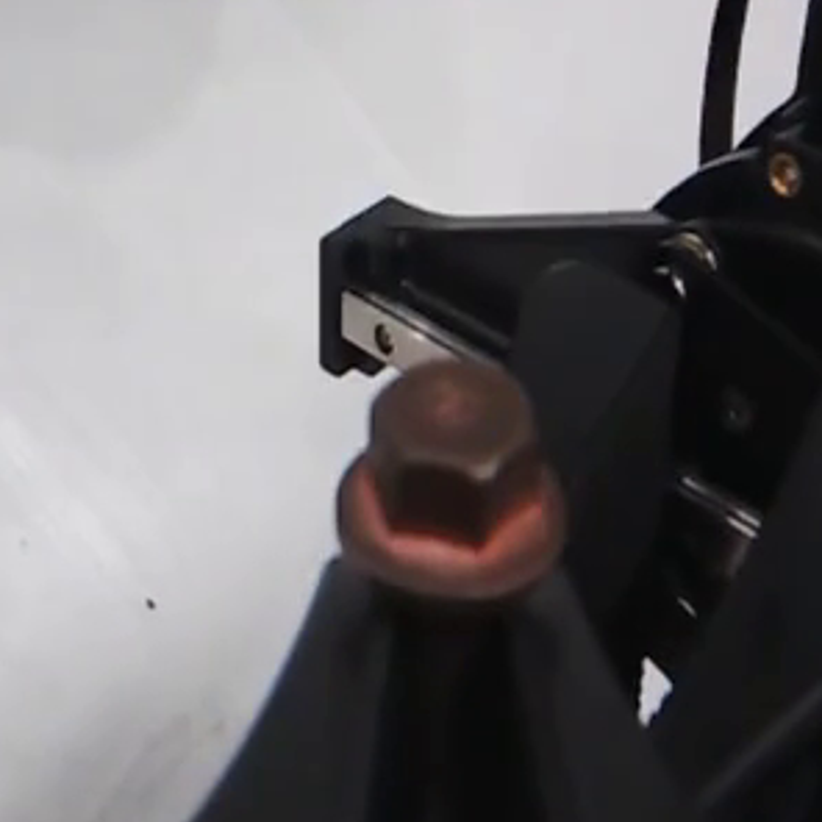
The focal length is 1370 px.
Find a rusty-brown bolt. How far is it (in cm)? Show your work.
Position in the image: (451, 512)
Opposite edges: (451, 362), (451, 598)
Apparent size = 598 - 362 = 236 px
Actual size ≈ 1.7 cm
Depth = focal length * actual size / apparent size = 1370 * 1.7 / 236 = 9.9 cm
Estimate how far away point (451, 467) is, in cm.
9.7
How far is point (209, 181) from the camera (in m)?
0.57
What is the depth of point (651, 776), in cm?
8.8
